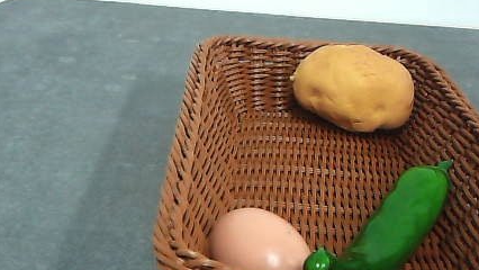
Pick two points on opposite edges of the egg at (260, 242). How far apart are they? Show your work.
Actual span: about 5.1 cm
Edges: (210, 235), (308, 249)
Span in pixels = sqrt((308 - 210)^2 + (249 - 235)^2) = 99 px
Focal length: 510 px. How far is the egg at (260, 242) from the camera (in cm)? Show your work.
Distance = focal length * actual span / span in pixels = 510 * 5.1 / 99 = 26.3 cm
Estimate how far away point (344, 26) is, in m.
0.705
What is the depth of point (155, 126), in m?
0.432
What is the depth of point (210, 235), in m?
0.274
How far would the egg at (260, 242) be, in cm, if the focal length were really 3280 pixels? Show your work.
Distance = focal length * actual span / span in pixels = 3280 * 5.1 / 99 = 169.0 cm
